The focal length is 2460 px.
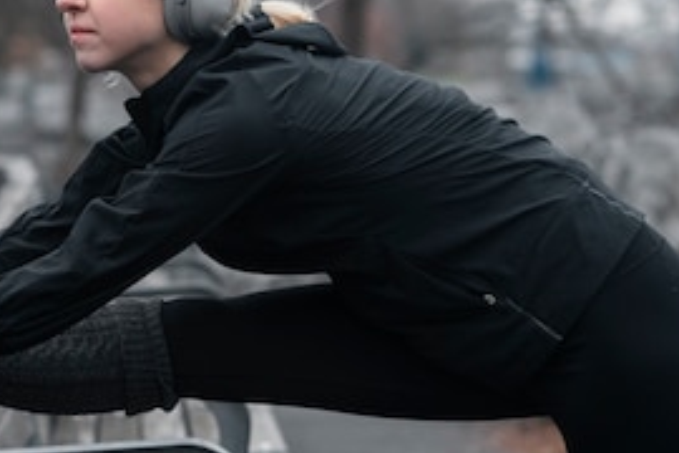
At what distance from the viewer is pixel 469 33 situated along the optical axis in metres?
21.7

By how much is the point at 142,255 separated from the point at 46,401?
22.9 inches

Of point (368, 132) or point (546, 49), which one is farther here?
point (546, 49)

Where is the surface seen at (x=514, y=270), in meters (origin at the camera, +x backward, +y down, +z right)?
(-3.83, 0.07, 0.27)

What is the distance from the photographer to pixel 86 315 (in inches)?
154

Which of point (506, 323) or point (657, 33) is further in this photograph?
point (657, 33)

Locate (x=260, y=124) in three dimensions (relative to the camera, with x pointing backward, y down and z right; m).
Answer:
(-3.73, -0.15, -0.12)

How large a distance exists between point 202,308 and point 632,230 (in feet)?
2.56

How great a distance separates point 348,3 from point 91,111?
25.5 meters

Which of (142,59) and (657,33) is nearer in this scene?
(142,59)

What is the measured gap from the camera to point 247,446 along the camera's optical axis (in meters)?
6.54

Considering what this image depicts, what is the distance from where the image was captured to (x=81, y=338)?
13.8 ft

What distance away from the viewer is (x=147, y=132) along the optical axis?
4136mm

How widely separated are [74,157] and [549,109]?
37.5 feet

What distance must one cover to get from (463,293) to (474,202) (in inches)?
5.6

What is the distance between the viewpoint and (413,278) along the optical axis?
386 cm

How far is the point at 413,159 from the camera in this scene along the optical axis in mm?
3847

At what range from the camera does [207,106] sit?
3764 mm

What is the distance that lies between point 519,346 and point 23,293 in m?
0.77

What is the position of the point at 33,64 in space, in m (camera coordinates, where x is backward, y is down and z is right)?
(-68.38, -4.53, -8.52)

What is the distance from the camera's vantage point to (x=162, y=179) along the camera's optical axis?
12.2 ft
